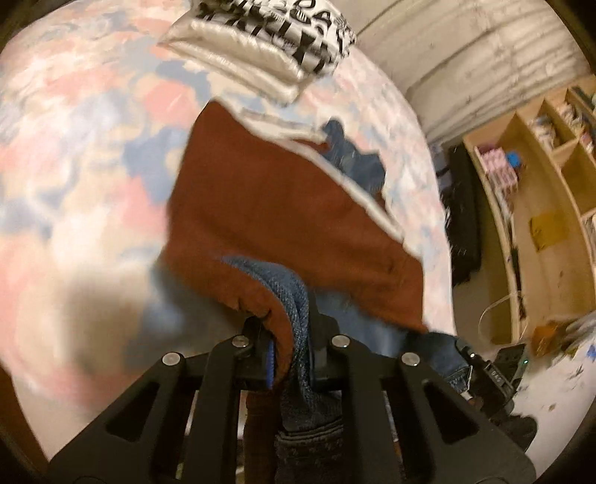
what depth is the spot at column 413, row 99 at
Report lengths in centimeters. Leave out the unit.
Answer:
126.9
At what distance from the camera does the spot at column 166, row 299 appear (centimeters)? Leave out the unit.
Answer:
19.5
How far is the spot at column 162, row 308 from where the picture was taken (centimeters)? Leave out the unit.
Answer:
19.0
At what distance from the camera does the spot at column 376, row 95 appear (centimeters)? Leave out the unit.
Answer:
80.9
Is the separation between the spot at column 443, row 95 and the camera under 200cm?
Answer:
Yes.
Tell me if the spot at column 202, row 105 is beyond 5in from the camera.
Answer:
Yes.
